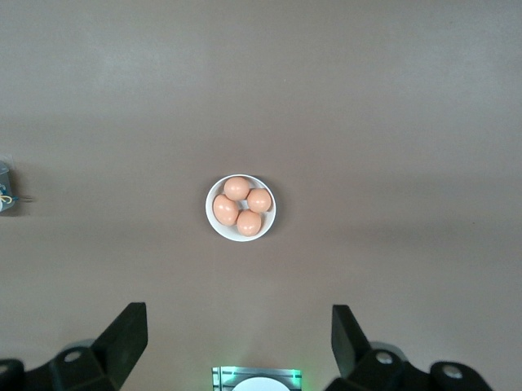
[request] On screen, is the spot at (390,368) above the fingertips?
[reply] No.
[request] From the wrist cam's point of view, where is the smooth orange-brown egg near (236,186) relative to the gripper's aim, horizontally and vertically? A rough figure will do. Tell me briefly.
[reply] Move 3 centimeters to the left and 3 centimeters up.
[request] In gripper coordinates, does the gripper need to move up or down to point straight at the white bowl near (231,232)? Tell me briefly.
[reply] It's down in the gripper's frame.
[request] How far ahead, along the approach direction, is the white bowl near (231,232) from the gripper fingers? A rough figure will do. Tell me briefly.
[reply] Around 39 centimeters to go.
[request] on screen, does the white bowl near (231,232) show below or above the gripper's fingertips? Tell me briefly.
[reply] In the image, the white bowl near (231,232) is above the gripper's fingertips.
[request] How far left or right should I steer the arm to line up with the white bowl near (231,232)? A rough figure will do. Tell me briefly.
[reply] My estimate is 4 centimeters to the left.
